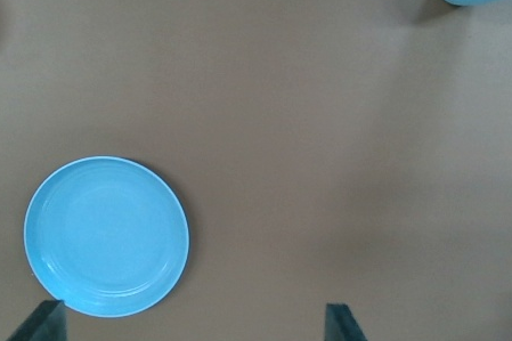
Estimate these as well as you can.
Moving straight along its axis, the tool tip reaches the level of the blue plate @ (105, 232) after 38 centimetres.
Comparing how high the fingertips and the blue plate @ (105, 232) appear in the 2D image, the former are lower.
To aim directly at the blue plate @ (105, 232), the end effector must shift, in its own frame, down.
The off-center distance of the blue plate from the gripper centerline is 14 centimetres left.
